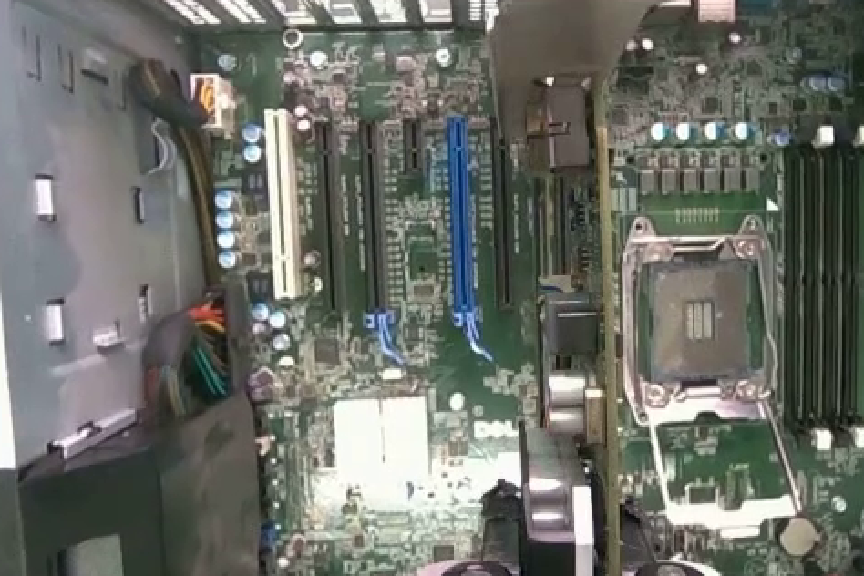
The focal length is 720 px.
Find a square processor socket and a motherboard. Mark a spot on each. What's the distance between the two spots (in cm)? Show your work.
Square processor socket: pixel (699, 299), depth ≈ 35.4 cm
Motherboard: pixel (403, 245), depth ≈ 34.3 cm
Gap in the image plane ≈ 14.6 cm
Depth gap = 35.4 − 34.3 = 1.1 cm
Straight-line distance = √(gap in the image plane² + depth gap²) = √(14.6² + 1.1²) = 14.6 cm
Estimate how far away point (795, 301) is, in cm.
35.7
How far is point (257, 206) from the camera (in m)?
0.336
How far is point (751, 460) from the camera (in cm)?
36.4
